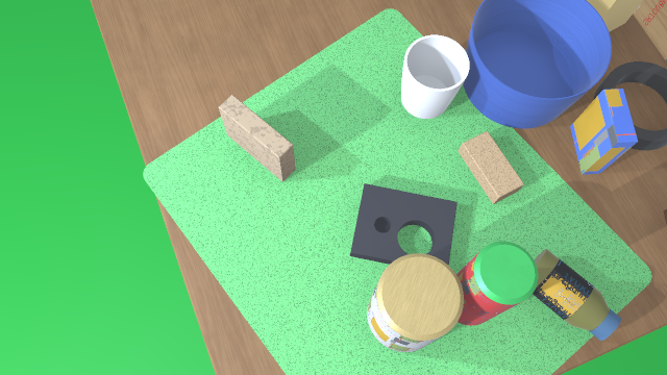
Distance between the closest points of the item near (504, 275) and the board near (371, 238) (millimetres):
7
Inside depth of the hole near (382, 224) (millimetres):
11
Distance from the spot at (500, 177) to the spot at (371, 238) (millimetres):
154
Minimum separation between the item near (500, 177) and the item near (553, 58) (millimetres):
25
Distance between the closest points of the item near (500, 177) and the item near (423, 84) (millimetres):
45
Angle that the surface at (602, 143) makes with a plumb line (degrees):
0
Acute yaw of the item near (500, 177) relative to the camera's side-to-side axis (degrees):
62
